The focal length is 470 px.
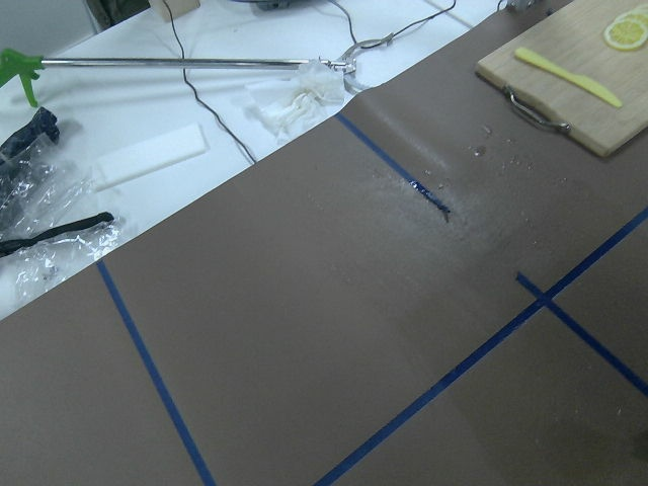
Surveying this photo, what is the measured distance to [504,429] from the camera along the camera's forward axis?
468mm

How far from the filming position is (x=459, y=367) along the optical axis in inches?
19.89

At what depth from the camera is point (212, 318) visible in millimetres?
570

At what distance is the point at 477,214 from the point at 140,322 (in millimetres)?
443

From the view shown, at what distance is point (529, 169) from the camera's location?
0.63 meters

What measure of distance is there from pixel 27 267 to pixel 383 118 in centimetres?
60.8

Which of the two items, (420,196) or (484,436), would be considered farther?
(420,196)

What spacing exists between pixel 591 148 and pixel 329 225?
36.6cm

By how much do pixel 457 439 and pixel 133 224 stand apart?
1.990 feet

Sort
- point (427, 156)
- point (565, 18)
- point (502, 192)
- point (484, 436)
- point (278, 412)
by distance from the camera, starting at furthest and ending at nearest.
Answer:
point (565, 18) > point (427, 156) > point (502, 192) > point (278, 412) > point (484, 436)

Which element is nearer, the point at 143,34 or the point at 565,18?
the point at 565,18

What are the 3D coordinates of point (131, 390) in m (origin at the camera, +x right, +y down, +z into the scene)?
(-0.220, 0.164, 0.535)

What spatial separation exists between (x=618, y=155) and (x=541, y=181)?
113 millimetres

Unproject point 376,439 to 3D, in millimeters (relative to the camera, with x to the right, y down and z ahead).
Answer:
(52, 197, 478)

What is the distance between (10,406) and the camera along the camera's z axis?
540 millimetres

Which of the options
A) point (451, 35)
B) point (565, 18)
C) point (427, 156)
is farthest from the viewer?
point (451, 35)

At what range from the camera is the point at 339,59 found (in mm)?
946

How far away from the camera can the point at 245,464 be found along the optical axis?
48.0cm

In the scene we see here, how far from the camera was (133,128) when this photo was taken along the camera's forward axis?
0.92 metres

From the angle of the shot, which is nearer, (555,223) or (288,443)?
(288,443)

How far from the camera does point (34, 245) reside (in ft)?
2.52

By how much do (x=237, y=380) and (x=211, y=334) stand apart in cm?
6.7

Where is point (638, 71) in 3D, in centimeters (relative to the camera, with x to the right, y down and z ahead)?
(45.4, -25.2, 67.6)
